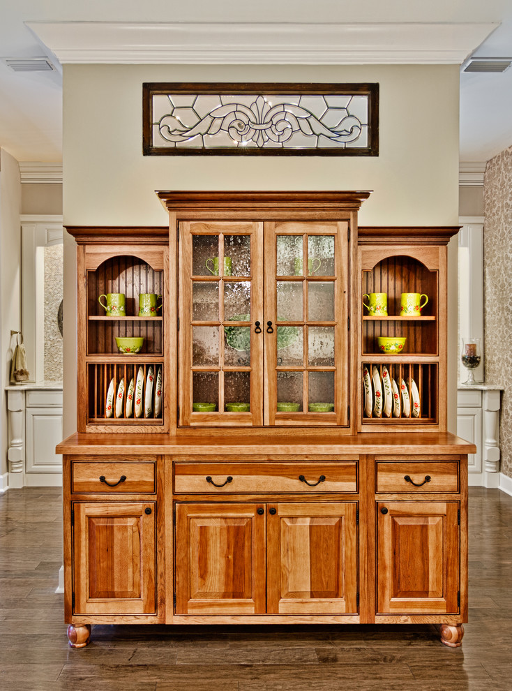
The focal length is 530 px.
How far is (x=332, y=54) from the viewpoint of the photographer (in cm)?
294

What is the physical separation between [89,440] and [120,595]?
0.71 meters

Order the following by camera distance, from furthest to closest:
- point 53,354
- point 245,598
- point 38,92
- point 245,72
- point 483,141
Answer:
point 53,354
point 483,141
point 38,92
point 245,72
point 245,598

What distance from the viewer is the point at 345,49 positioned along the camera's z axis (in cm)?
291

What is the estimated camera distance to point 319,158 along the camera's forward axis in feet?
9.88

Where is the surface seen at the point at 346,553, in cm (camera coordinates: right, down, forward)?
(41, 94, 242)

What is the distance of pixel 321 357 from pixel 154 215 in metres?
1.25

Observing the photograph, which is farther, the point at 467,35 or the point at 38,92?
the point at 38,92

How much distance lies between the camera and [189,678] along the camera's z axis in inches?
87.2

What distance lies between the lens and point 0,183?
4.73m

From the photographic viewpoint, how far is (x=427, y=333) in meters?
2.90

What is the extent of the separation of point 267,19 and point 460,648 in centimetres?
320

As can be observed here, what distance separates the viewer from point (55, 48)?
2.89 meters

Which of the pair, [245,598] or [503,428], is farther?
[503,428]

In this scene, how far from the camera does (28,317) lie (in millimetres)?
5176

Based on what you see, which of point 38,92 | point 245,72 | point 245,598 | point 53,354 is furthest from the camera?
point 53,354

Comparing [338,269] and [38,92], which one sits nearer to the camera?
[338,269]

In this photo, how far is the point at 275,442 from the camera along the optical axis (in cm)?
246

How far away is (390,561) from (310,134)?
7.47ft

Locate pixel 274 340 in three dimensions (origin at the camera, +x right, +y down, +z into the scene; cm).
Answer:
(9, -2, 258)

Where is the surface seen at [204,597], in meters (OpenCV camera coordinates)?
(-0.23, 1.14, 2.42)

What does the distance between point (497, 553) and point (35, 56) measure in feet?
13.7

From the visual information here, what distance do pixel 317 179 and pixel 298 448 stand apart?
5.01 feet
